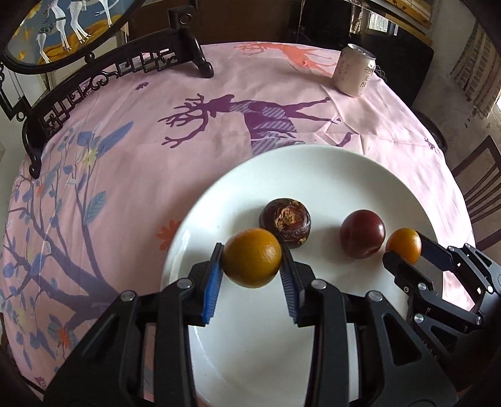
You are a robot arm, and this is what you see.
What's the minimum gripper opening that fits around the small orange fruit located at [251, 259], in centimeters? around 3.3 cm
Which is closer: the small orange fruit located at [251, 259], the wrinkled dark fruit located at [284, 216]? the small orange fruit
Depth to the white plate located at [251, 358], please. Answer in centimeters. around 10.8 cm
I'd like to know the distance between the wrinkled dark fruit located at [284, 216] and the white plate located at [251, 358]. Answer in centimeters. around 11.3 cm
